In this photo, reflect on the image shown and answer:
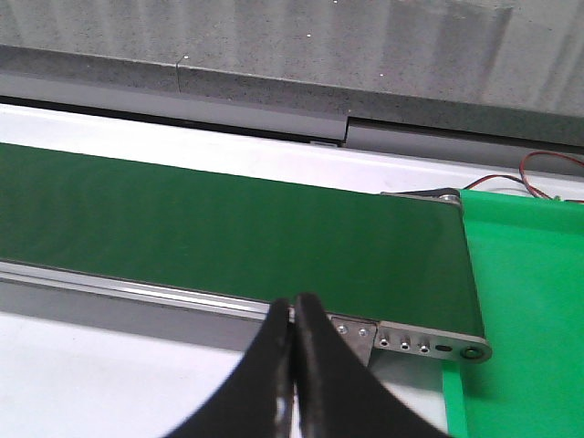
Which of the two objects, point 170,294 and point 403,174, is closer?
point 170,294

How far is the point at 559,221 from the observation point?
513 mm

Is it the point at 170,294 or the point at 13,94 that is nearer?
the point at 170,294

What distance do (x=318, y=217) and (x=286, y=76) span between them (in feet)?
0.81

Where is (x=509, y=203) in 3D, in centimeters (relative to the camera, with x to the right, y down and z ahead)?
(24.8, -0.5, 51.0)

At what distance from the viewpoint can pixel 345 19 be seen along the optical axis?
768mm

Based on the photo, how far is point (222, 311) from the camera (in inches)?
13.72

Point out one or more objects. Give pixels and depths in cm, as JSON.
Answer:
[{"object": "green belt", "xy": [228, 228], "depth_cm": 39.9}, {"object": "bright green tray", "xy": [530, 310], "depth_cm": 43.3}]

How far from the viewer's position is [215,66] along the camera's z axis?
59.0 cm

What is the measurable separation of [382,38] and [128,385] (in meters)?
0.60

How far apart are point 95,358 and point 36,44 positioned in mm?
459

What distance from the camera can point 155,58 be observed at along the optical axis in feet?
1.96

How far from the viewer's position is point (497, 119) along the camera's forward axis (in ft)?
1.85

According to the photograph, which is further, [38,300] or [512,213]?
[512,213]

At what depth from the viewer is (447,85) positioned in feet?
1.94

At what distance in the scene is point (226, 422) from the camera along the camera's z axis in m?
0.06

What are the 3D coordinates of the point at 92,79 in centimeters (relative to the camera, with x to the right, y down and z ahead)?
(-26.5, -17.3, 61.0)

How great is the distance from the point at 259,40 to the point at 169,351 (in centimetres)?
47.2
